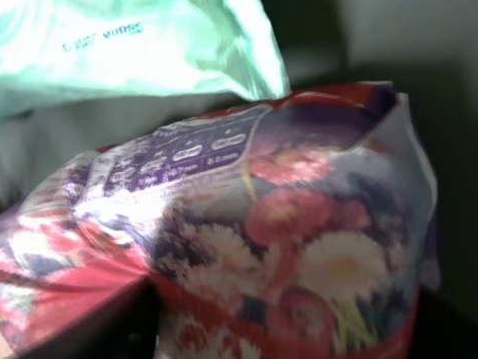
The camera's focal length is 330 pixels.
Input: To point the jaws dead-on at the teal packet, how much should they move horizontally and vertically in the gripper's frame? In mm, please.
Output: Slide 54 millimeters to the left and 65 millimeters up.
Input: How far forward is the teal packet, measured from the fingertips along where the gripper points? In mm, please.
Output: 13 millimeters forward.
